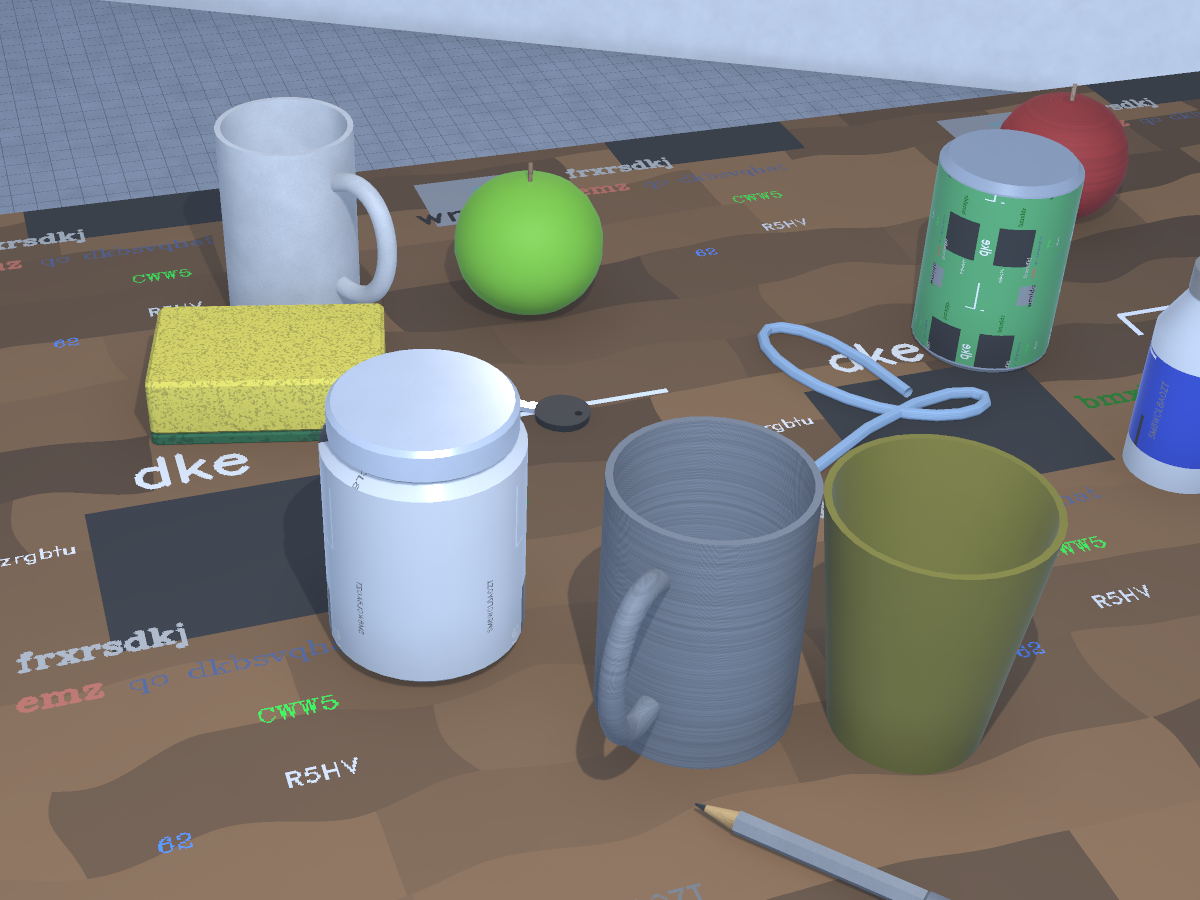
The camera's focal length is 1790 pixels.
### What's the range from the camera to point x=783, y=605?
~669 mm

### Does the key located at x=559, y=412 sit beyond the 400 mm mark from the camera?
yes

### From the camera, how far is the sponge located at x=253, y=369?
~861 mm

### How far back from the lens is point x=1012, y=171?
~902 mm

